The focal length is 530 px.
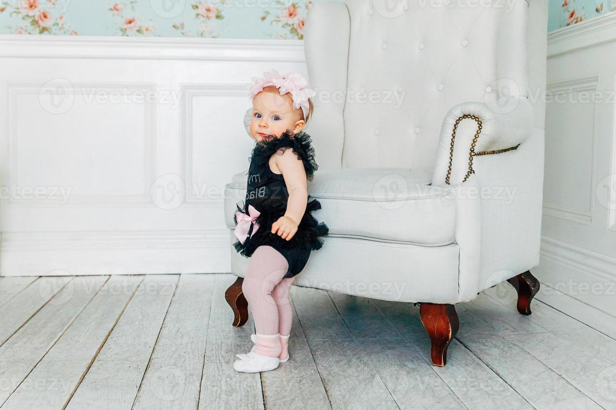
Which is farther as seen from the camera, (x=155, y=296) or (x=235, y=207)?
(x=155, y=296)

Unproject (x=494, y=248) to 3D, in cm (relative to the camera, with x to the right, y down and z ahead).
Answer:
(45, 11, 128)

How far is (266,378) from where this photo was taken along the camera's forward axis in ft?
3.68

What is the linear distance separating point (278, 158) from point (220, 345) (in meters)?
0.50

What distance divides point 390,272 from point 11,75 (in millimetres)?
1721

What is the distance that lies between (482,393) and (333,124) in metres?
1.00

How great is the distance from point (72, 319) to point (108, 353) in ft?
1.10

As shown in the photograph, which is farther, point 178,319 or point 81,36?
point 81,36

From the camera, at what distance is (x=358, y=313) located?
5.27 feet

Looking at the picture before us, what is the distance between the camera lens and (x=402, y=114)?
5.78ft

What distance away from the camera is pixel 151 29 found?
6.96ft

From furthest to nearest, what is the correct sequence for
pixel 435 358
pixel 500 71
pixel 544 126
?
pixel 544 126
pixel 500 71
pixel 435 358

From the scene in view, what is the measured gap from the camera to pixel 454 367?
46.4 inches

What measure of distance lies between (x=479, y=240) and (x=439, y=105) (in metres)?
0.65

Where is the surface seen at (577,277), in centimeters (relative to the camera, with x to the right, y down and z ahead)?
(90, 24, 178)

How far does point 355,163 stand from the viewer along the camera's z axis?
5.89 ft

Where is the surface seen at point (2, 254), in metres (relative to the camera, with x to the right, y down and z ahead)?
(-1.19, 0.19, 2.08)

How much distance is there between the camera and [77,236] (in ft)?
6.95

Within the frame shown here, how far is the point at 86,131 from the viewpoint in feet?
6.92

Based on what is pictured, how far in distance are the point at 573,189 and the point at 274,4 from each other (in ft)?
4.38

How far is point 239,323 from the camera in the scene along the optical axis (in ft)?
4.82

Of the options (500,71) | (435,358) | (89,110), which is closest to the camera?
(435,358)
